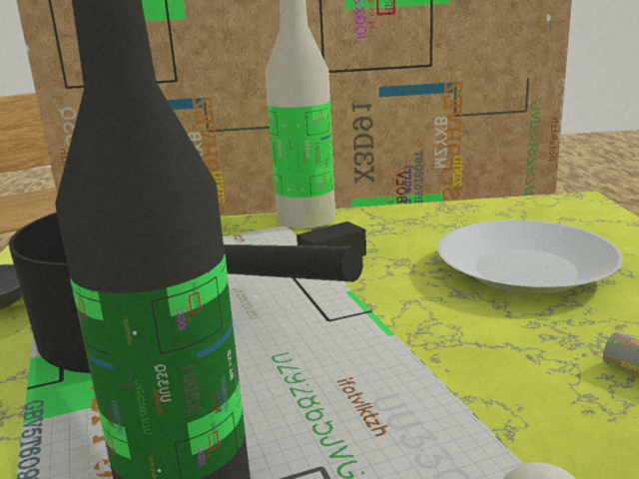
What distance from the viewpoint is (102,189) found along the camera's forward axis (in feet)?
0.90

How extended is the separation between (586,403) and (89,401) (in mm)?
355

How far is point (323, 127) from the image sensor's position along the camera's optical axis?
2.497 ft

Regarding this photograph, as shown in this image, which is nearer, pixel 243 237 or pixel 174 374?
pixel 174 374

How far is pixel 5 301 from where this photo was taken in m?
0.61

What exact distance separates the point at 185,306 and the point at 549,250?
0.49 meters

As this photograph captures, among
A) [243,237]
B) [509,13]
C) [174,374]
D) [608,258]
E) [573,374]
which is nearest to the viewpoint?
[174,374]

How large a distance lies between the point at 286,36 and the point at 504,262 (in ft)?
1.16

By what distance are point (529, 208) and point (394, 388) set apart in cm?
44.9

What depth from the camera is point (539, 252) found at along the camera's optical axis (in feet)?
2.23

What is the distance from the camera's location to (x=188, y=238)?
29.0cm

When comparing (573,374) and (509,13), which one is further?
(509,13)

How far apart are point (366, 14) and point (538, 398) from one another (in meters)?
0.66

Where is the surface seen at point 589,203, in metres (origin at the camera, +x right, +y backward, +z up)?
(0.353, -0.834, 0.048)

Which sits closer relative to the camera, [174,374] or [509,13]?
[174,374]

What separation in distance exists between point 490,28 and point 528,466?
2.544 feet

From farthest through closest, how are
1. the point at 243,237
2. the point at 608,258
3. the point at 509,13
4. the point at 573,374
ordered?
the point at 509,13, the point at 243,237, the point at 608,258, the point at 573,374

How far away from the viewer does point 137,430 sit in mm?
315

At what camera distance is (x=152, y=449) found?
1.044ft

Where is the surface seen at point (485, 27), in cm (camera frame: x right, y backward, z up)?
(24.7, -94.8, 31.6)

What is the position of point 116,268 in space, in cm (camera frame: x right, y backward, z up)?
(-9.0, -28.3, -1.3)

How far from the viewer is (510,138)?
3.317 ft

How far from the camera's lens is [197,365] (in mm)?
311
